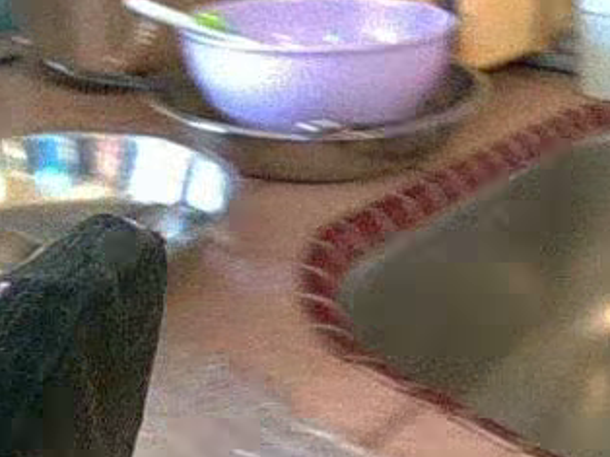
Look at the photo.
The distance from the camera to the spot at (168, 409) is 22 centimetres.
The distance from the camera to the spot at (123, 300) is 8 centimetres.
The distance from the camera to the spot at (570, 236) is 45 centimetres.
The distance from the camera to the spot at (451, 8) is 45 centimetres.
